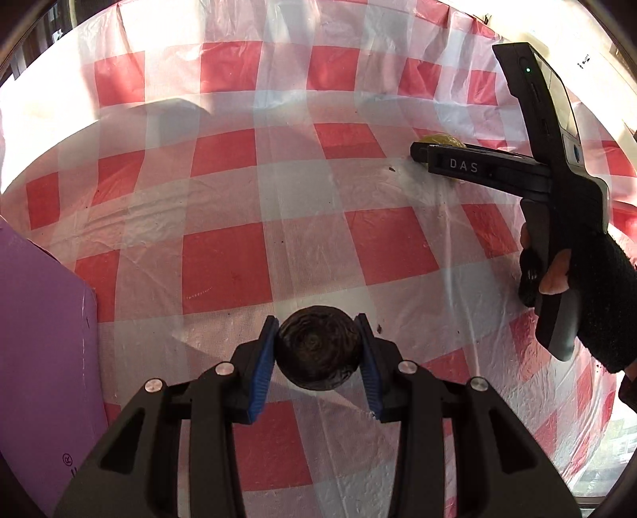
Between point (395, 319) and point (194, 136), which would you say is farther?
point (194, 136)

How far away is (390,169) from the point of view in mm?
195

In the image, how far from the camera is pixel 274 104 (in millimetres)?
217

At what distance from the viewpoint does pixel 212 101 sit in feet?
0.620

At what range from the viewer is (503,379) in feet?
0.419

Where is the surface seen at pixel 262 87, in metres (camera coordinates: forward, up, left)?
(0.196, 0.175, 0.054)

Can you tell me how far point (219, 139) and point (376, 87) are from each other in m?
0.185

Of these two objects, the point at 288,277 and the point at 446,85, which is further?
the point at 446,85

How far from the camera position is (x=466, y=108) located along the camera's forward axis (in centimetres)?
24.5

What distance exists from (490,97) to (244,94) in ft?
1.081

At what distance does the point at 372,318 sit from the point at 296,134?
0.562 ft

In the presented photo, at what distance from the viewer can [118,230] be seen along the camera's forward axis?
14.6cm

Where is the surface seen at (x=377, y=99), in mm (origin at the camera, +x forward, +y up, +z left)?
(237, 192, -70)

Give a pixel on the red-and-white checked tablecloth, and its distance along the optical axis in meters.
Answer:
[223,207], 0.163 meters

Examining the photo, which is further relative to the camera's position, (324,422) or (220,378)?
(324,422)

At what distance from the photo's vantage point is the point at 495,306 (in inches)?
5.97

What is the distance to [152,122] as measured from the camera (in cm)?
17.3

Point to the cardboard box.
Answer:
(36, 358)

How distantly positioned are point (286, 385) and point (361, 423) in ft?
0.157
